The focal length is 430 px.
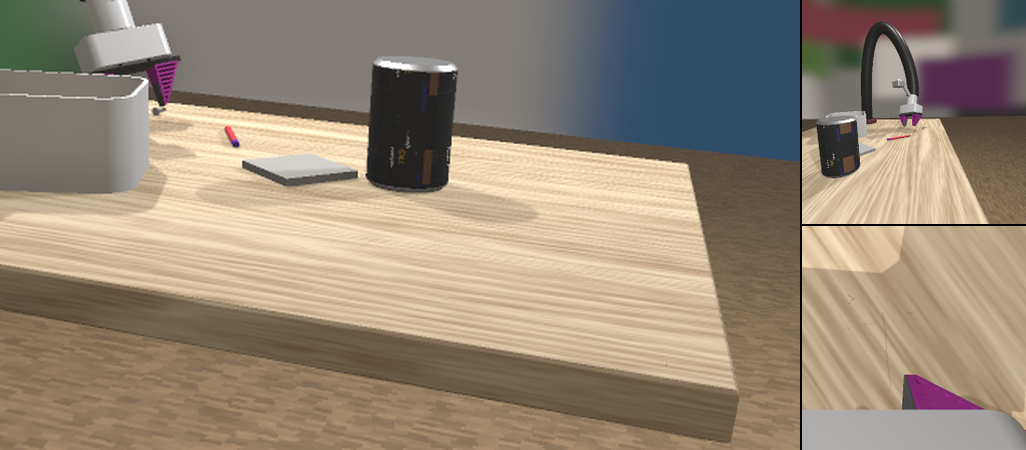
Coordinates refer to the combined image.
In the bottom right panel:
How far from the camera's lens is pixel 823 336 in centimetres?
16.8

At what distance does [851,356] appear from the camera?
0.552 feet

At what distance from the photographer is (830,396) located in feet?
0.553

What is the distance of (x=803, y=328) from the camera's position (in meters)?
0.168

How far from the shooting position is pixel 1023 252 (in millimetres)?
168

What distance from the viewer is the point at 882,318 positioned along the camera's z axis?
0.168 meters
